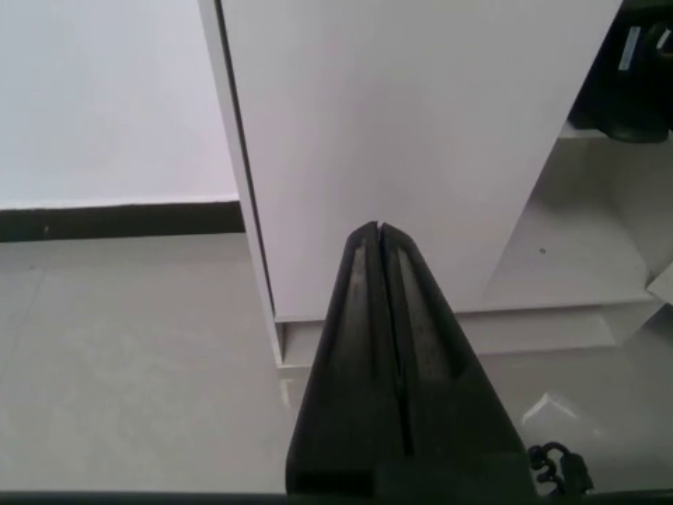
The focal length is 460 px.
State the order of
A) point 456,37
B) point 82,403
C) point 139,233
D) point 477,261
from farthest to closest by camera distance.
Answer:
1. point 139,233
2. point 82,403
3. point 477,261
4. point 456,37

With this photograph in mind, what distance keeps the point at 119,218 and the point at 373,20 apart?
49.5 cm

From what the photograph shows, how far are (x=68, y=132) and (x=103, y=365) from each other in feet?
0.90

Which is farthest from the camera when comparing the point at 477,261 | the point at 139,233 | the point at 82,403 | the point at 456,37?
the point at 139,233

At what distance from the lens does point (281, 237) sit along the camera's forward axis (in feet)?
1.16

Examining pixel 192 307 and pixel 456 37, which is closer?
pixel 456 37

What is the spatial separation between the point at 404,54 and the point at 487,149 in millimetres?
93

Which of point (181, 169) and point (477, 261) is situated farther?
point (181, 169)

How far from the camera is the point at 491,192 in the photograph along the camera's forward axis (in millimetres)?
335

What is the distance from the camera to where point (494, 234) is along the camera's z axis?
1.226 feet

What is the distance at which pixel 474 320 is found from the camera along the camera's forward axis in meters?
0.57

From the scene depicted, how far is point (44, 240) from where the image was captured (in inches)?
24.70

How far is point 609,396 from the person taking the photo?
526mm

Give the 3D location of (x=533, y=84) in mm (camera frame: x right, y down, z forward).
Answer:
(116, -99, 269)

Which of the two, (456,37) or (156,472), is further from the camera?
(156,472)

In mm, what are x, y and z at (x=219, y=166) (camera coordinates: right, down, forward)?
(-147, -108, 573)

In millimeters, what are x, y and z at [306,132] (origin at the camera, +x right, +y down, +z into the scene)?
(-19, -74, 281)

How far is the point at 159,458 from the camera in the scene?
475 millimetres

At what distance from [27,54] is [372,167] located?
0.39m

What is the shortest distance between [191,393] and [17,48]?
400 millimetres

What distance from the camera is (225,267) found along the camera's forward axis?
2.028 ft

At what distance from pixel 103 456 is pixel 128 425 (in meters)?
0.04

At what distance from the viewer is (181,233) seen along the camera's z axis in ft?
2.10
